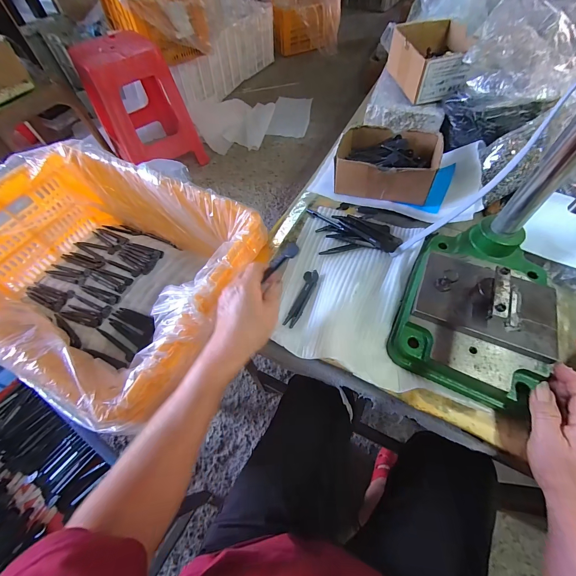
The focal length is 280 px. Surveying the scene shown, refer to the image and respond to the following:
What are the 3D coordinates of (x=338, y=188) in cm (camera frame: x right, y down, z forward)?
(9.0, -17.9, 50.5)

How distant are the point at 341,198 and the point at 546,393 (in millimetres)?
387

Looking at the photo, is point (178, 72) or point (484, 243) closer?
point (484, 243)

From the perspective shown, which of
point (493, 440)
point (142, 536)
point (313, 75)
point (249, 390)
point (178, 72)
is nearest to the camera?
point (142, 536)

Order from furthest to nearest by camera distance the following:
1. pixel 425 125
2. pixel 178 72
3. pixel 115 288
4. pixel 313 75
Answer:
pixel 313 75, pixel 178 72, pixel 115 288, pixel 425 125

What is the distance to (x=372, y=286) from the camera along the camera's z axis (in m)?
0.404

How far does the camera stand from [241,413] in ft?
2.726

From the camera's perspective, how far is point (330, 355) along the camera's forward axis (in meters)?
0.331

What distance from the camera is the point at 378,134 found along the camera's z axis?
0.510 meters

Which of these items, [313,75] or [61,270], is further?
[313,75]

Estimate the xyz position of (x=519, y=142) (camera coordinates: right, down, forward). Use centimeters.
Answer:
(33.9, -21.3, 41.4)

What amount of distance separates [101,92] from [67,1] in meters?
0.891

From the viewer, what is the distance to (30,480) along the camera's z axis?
48.1cm

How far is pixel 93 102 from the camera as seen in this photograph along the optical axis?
1.082m

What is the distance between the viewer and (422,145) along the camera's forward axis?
1.641ft

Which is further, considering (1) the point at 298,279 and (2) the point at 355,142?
(2) the point at 355,142

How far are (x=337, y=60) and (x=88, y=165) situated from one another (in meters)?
1.998

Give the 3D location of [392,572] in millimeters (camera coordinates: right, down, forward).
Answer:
(126, 344, 342)

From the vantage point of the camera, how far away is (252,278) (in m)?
0.305

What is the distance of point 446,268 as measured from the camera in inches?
14.89

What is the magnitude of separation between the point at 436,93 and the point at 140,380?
0.653m

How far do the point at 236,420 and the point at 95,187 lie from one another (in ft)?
2.234

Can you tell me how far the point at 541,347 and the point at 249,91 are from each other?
6.412 ft
